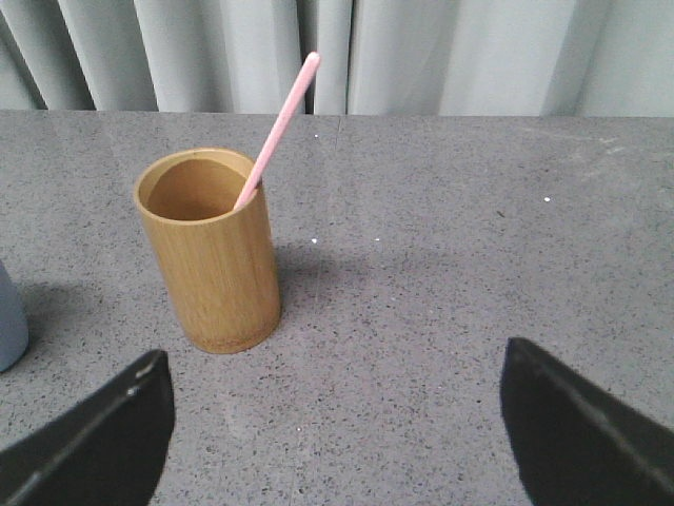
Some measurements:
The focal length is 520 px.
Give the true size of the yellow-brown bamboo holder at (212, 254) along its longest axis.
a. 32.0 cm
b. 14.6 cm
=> b.
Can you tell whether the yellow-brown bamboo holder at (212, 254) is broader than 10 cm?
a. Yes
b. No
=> b.
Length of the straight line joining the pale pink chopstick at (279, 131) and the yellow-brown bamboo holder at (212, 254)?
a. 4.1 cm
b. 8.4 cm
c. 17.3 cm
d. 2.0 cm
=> b.
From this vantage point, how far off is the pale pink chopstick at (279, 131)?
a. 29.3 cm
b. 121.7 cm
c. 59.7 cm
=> a.
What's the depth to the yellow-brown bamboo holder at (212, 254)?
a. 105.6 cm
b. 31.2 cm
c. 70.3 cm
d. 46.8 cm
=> b.
